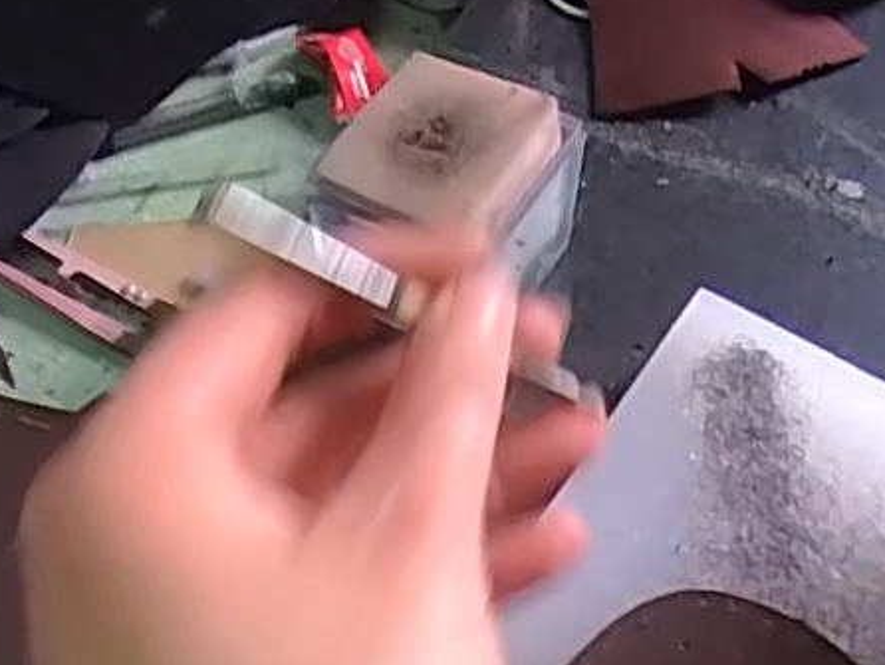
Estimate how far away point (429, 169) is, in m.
0.287
